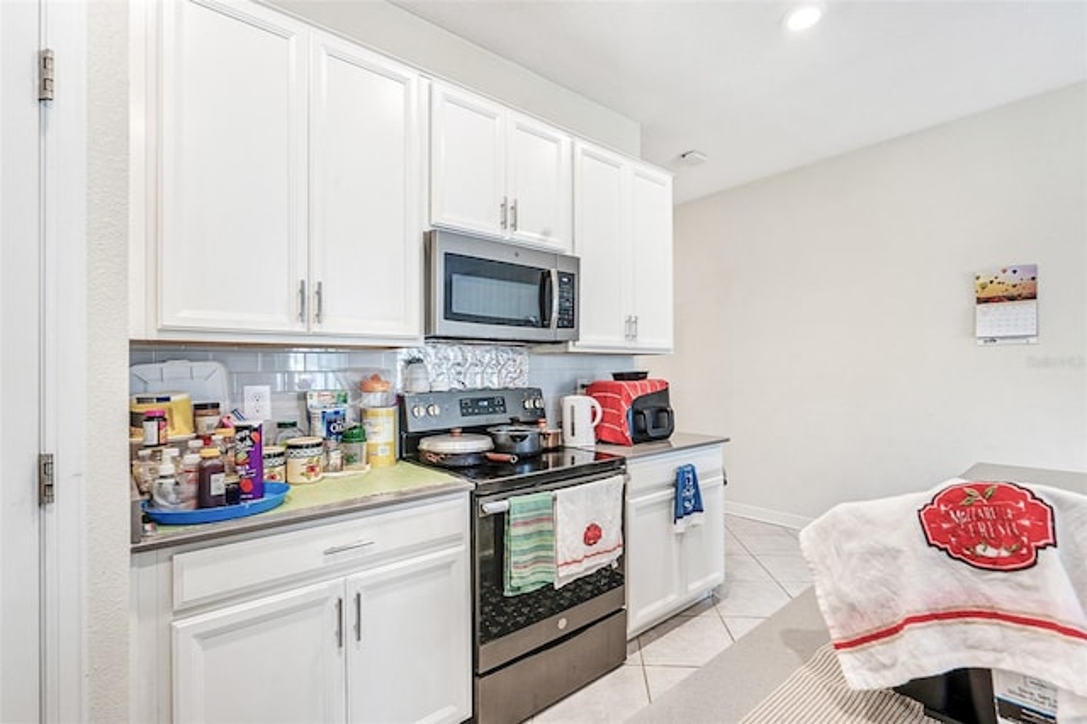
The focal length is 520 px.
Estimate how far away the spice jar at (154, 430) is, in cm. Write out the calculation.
Edge pixels: (154, 410), (154, 446)
Real size ≈ 9.3 cm
Size in pixels = 446 − 410 = 36 px
Depth = focal length × real size / size in pixels = 520 × 9.3 / 36 = 134.3 cm
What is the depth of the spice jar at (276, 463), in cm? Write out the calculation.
Edge pixels: (274, 444), (275, 482)
Real size ≈ 12.2 cm
Size in pixels = √((275 − 274)² + (482 − 444)²) = 38 px
Depth = focal length × real size / size in pixels = 520 × 12.2 / 38 = 166.9 cm
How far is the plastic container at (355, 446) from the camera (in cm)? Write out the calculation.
Edge pixels: (354, 424), (354, 468)
Real size ≈ 16.2 cm
Size in pixels = 468 − 424 = 44 px
Depth = focal length × real size / size in pixels = 520 × 16.2 / 44 = 191.5 cm
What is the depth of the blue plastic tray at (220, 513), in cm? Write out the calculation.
Edge pixels: (146, 519), (290, 487)
Real size ≈ 36.8 cm
Size in pixels = √((290 − 146)² + (519 − 487)²) = 148 px
Depth = focal length × real size / size in pixels = 520 × 36.8 / 148 = 129.3 cm
